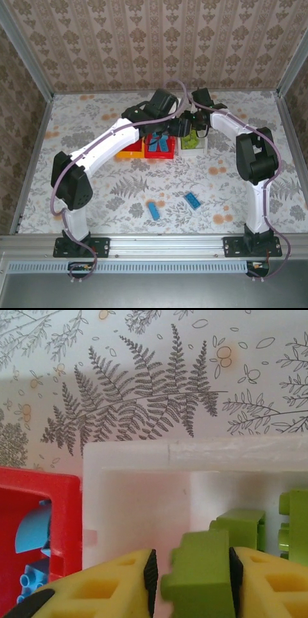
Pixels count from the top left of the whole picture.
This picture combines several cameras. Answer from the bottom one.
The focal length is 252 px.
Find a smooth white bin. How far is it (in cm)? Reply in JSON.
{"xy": [252, 454], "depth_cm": 6.9}
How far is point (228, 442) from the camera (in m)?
0.072
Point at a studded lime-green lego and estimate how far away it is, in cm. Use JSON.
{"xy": [197, 575], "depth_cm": 7.9}
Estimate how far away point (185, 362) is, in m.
0.163
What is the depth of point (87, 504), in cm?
9.2
